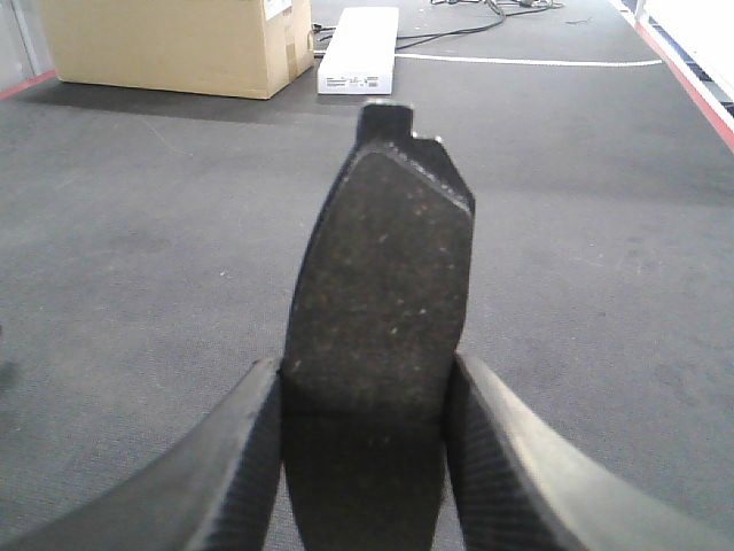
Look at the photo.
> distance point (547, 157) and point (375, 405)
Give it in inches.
approx. 30.2in
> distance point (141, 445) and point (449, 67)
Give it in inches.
approx. 39.9in
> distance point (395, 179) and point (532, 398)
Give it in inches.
approx. 14.5in
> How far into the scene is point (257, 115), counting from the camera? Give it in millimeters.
approx. 976mm
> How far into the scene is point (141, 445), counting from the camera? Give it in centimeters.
approx. 41.0cm
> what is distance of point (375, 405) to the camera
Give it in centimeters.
approx. 12.2cm
